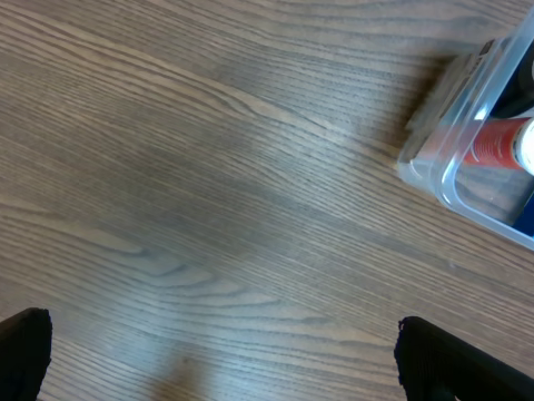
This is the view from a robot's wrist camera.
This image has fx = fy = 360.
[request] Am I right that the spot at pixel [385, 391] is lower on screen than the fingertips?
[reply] yes
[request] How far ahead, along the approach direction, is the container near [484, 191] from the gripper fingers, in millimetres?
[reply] about 211 mm
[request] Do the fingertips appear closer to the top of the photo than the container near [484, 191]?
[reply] no
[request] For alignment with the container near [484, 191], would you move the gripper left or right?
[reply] right
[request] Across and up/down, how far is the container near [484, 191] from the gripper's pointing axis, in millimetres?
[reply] 226 mm to the right / 55 mm down
